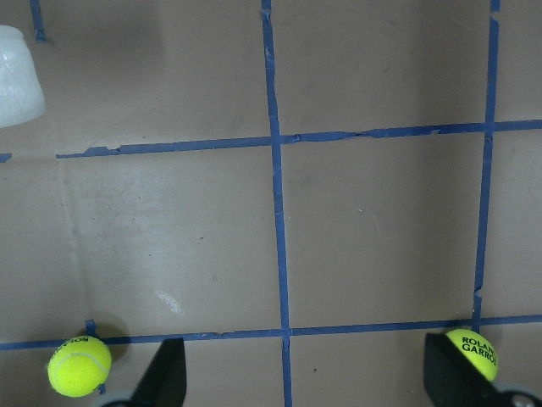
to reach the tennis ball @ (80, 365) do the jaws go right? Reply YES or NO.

NO

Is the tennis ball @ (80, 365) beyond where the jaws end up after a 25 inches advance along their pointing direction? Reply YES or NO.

NO

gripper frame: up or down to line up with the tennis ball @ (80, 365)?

down

